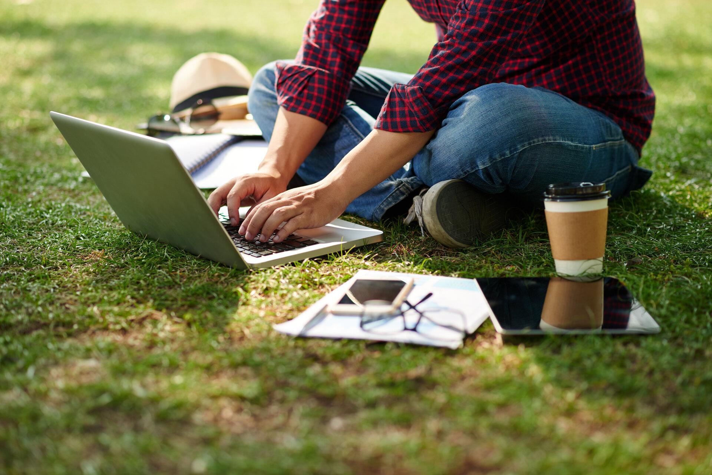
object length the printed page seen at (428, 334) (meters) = 0.276
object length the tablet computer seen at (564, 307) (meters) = 0.211
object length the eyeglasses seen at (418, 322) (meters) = 0.132
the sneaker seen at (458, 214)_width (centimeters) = 10.4
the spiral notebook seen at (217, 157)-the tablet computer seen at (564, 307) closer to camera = tablet computer
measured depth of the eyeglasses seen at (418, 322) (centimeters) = 119.4
